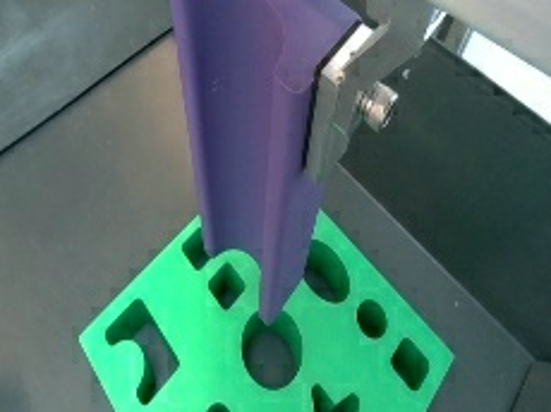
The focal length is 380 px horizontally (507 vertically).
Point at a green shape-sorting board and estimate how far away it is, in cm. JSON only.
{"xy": [178, 358], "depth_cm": 31.4}
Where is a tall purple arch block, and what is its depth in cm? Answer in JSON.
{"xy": [252, 32], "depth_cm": 13.2}
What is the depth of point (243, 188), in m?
0.190
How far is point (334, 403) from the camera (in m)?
0.299
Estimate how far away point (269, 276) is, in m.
0.180
